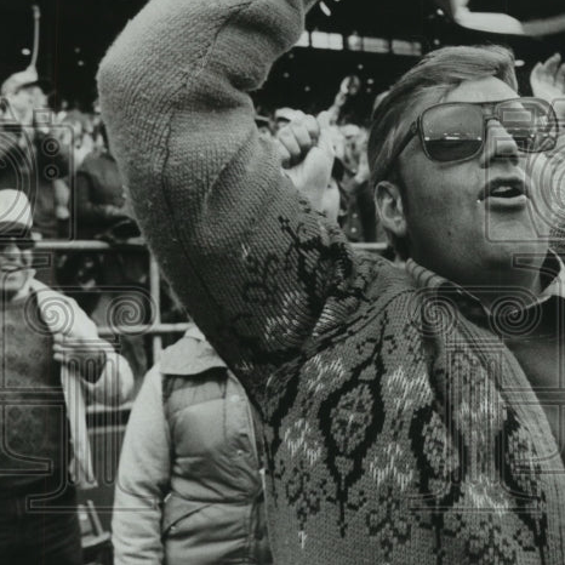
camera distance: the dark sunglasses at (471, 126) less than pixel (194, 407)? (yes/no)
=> yes
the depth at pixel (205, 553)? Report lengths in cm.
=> 135.8cm
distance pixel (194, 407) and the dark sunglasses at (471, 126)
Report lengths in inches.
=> 21.7in
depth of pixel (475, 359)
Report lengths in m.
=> 0.903m
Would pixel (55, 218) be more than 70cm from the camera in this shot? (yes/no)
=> yes
